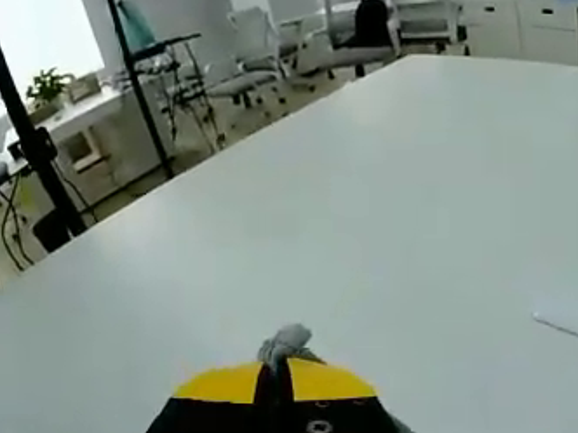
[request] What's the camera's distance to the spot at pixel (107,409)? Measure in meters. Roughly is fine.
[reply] 0.20 meters.
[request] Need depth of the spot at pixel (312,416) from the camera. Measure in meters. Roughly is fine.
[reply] 0.08 meters.
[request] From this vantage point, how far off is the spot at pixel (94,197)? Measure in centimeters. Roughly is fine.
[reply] 266 centimeters.
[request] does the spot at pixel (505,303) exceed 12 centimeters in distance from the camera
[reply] Yes.
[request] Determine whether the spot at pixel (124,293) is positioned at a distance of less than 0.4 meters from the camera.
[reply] Yes.
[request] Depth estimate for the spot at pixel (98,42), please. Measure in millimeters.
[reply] 3582 millimeters.
